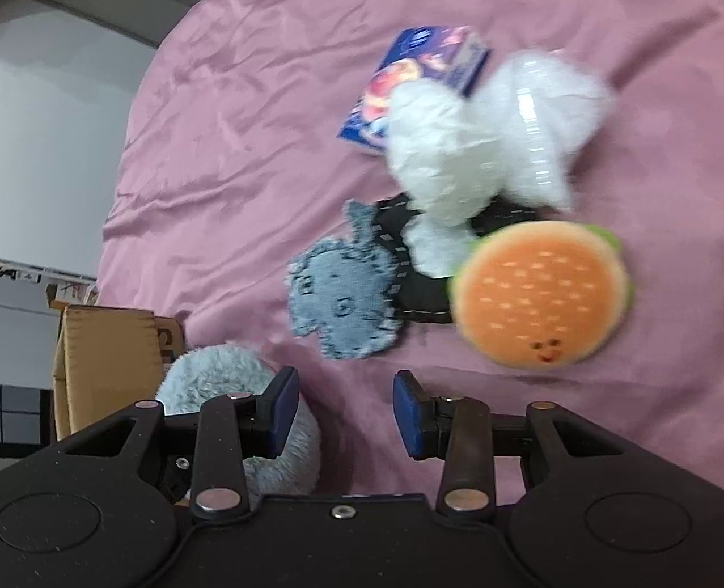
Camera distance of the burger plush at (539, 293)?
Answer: ~12 centimetres
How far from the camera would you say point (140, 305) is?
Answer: ~40 centimetres
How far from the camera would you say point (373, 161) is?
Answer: ~21 centimetres
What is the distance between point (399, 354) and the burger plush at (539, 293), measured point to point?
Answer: ~7 centimetres
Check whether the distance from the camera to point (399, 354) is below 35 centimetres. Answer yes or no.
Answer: Yes
